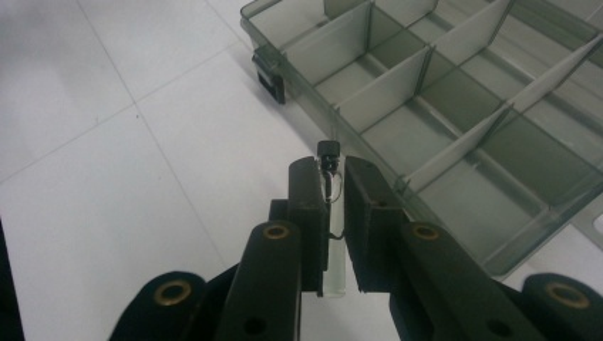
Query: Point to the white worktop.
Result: (142, 176)
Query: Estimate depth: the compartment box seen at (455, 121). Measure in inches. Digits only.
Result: 7.1
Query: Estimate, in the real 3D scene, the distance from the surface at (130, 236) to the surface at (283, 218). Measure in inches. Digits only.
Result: 5.5
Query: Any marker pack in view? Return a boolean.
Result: false
